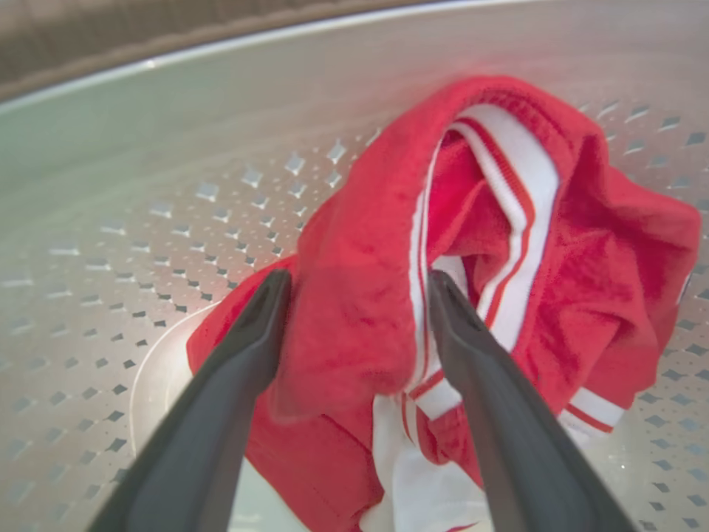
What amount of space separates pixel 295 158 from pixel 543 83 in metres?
0.07

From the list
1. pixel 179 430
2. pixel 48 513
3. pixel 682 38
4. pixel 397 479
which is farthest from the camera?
pixel 397 479

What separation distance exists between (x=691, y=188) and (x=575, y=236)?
5.4 centimetres

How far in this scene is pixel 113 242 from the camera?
0.316 feet

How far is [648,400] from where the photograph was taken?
0.589ft

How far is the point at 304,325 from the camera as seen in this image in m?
0.09

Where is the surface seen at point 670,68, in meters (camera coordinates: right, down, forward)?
(0.094, -0.059, 0.098)

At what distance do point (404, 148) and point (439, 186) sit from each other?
21 millimetres

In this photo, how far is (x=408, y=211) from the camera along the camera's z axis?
0.09 meters

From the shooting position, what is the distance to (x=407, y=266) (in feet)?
0.29

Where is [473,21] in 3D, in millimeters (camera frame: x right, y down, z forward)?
(26, -53, 74)

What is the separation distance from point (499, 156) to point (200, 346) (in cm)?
14.4

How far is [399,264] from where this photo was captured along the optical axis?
88mm

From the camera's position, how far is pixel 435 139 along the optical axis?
89mm

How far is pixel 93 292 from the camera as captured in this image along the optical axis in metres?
0.11

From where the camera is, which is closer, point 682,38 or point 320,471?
point 682,38

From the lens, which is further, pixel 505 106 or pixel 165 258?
pixel 165 258
